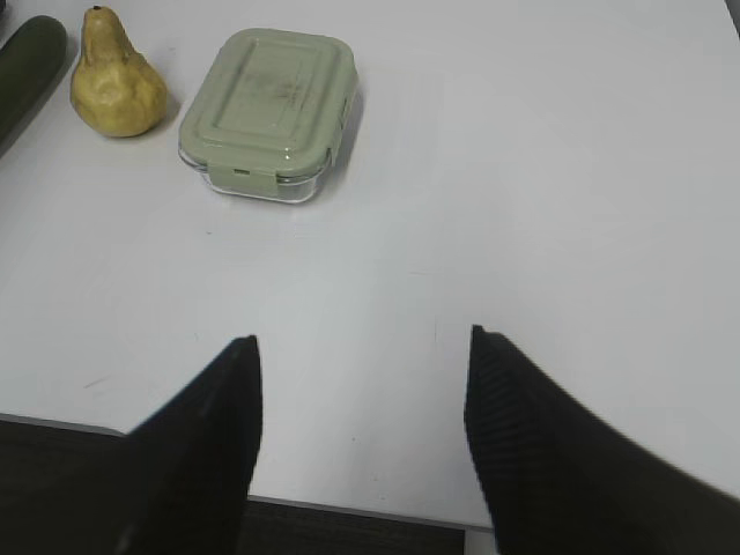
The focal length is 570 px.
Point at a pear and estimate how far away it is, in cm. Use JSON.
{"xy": [119, 93], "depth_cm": 41.3}
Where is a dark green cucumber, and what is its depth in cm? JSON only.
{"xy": [31, 57], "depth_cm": 45.5}
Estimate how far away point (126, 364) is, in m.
0.35
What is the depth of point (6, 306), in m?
0.37
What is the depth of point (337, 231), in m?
0.41
